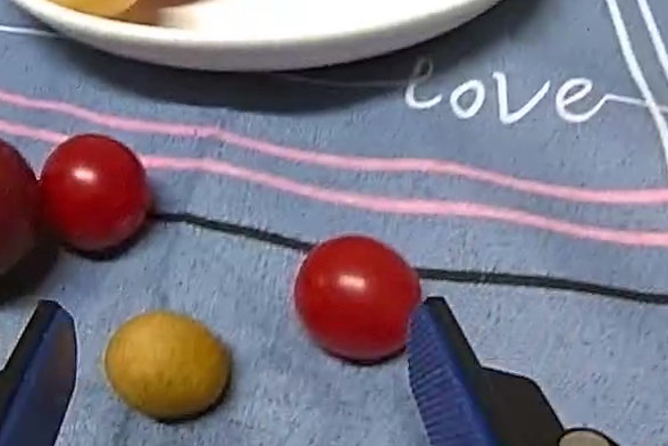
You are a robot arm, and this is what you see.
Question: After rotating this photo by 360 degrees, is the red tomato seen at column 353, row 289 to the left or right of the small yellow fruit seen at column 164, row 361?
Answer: right

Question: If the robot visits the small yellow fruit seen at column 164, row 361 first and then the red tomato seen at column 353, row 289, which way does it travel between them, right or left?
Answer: right

